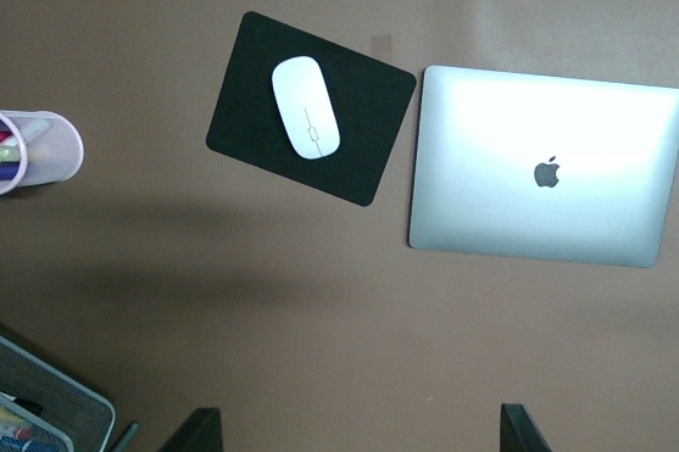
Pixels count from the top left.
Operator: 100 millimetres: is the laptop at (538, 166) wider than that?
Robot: Yes.
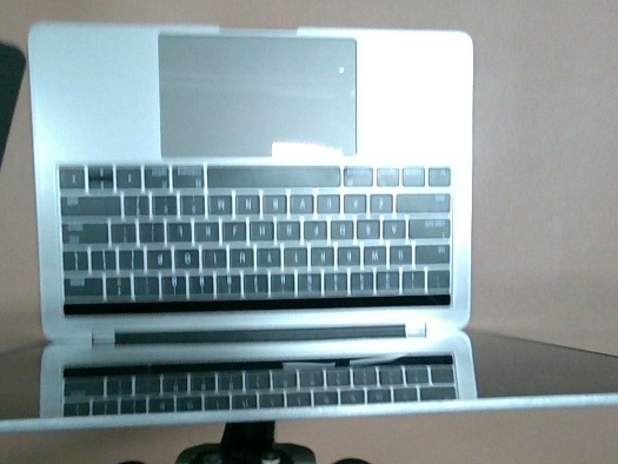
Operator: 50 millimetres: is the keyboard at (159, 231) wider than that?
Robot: Yes.
